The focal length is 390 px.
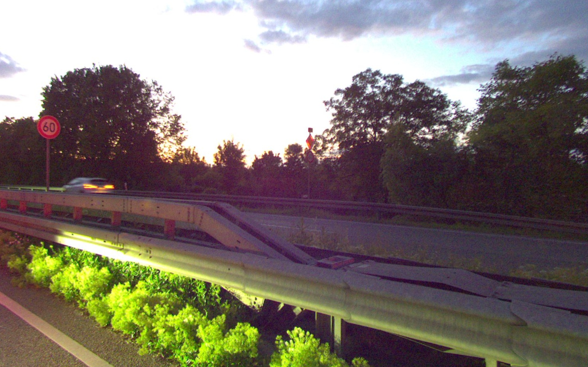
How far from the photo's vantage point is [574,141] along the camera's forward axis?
14343 millimetres

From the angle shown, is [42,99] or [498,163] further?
[42,99]

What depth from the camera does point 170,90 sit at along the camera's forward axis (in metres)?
35.8

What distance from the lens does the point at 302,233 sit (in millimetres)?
11598

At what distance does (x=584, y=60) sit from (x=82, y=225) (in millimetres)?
15147

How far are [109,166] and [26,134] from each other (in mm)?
16930

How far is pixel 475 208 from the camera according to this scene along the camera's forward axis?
1703 centimetres

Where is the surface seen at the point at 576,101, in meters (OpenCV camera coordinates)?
(9.05, -2.61, 13.32)

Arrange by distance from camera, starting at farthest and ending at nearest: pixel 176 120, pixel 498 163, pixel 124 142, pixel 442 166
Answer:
pixel 176 120, pixel 124 142, pixel 442 166, pixel 498 163

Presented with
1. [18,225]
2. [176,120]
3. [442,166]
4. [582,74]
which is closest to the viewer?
[18,225]

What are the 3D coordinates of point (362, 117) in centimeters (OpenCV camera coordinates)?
(564, -536, 3280)

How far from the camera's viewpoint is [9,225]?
702 cm

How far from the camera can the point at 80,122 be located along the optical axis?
3417 centimetres

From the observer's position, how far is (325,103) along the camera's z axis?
116 feet

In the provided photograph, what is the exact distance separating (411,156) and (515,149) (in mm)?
4288

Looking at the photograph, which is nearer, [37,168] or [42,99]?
[42,99]

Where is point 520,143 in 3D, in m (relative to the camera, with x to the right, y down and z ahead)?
(9.08, -1.58, 16.51)

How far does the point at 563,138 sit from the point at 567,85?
2.06 m

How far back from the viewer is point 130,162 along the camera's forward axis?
110 ft

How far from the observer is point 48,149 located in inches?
1576

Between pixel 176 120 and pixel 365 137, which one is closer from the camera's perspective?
pixel 365 137

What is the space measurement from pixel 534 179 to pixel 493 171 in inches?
57.8

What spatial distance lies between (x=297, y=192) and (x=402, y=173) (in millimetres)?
15626
